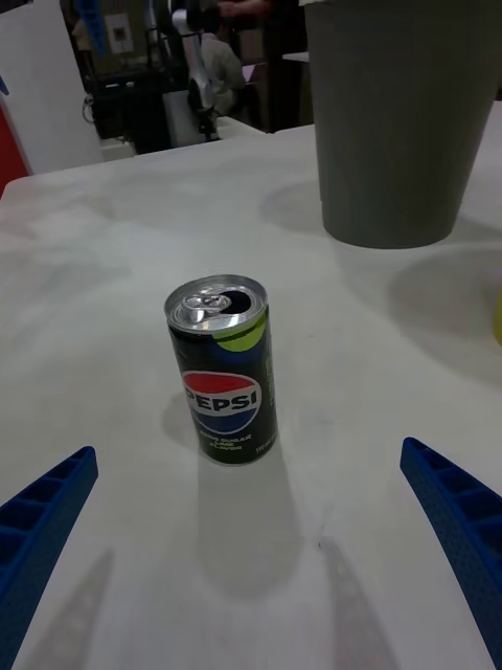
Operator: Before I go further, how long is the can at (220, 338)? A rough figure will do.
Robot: About 11 centimetres
